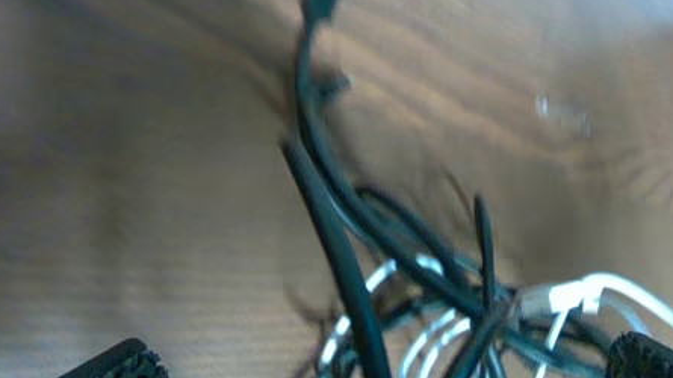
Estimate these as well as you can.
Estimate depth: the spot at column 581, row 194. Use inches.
14.3 inches or so.

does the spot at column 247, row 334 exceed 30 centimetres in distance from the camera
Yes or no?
No

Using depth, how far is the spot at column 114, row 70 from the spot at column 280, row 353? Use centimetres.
Approximately 11.9 centimetres.

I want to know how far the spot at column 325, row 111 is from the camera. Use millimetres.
220 millimetres from the camera.

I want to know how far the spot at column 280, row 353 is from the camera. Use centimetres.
That's 19.6 centimetres.

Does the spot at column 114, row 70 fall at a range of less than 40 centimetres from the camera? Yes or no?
Yes

